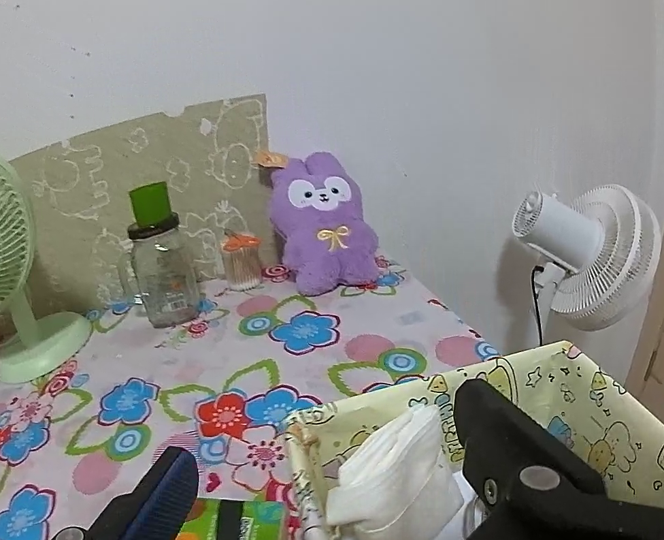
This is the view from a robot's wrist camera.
[request] Tell me the distance between the camera and pixel [224, 393].
[reply] 0.393 metres.
[request] What distance separates pixel [592, 266] from the camera?
[reply] 0.639 metres.
[request] What is the depth value of pixel [588, 221]?
[reply] 0.648 metres.
[request] Need to know how much deeper pixel [137, 262] is than pixel [209, 515].
[reply] 0.264 metres.
